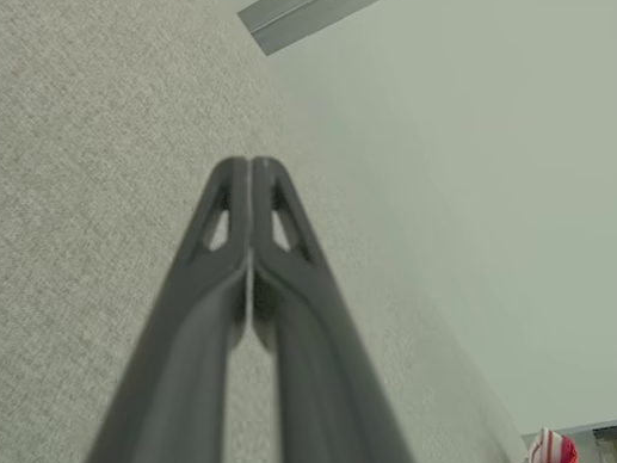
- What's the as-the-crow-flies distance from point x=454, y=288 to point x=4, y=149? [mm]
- Roughly 910 millimeters.
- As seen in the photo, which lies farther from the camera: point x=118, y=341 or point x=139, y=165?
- Point x=139, y=165.
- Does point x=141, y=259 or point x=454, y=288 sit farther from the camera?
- Point x=454, y=288.
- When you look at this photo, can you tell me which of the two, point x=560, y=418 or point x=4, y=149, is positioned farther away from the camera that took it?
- Point x=560, y=418.
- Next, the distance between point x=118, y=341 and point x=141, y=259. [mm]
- Roughly 34 millimeters.
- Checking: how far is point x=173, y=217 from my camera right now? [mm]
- Roughly 251 millimeters.
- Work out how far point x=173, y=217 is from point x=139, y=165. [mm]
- Roughly 28 millimeters.
